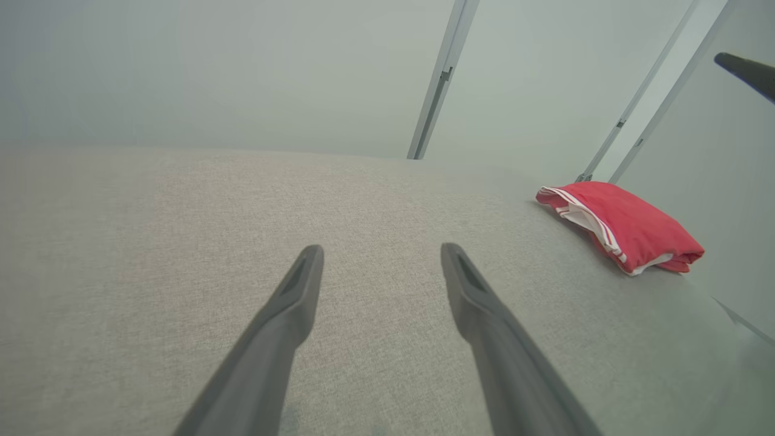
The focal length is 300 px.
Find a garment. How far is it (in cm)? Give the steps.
Position in the image: (623, 227)
Edges: (573, 183), (683, 272)
Size in pixels = √((683 − 573)² + (272 − 183)²) = 141 px
Physical size ≈ 20.0 cm
Depth = focal length × physical size / size in pixels = 300 × 20.0 / 141 = 42.6 cm
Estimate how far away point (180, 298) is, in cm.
18.2
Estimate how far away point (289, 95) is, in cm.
62.7
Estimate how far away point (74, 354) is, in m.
0.143
